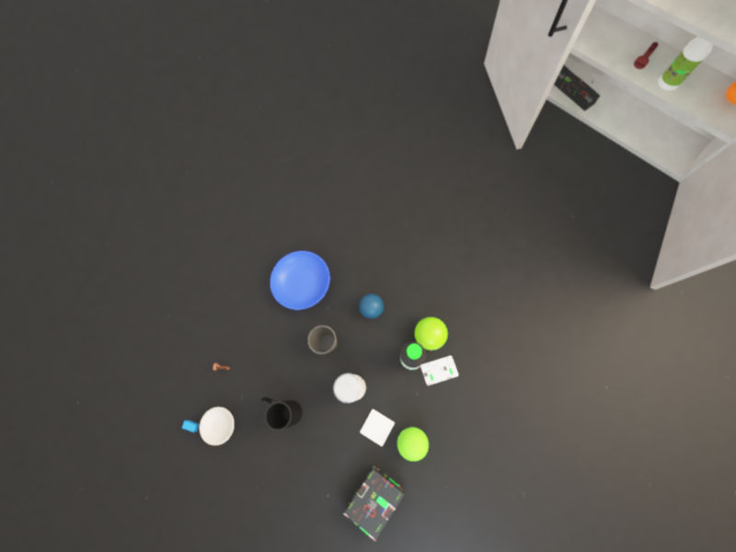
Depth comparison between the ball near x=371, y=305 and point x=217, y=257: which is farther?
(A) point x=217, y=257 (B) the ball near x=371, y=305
(A)
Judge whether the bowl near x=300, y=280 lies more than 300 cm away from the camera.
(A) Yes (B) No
(B)
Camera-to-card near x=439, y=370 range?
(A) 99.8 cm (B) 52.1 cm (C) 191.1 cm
(A)
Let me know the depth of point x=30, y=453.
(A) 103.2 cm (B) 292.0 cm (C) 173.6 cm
(A)
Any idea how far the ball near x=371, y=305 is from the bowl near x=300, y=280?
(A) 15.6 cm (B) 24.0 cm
(B)
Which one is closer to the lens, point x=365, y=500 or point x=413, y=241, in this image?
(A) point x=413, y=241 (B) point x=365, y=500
(B)
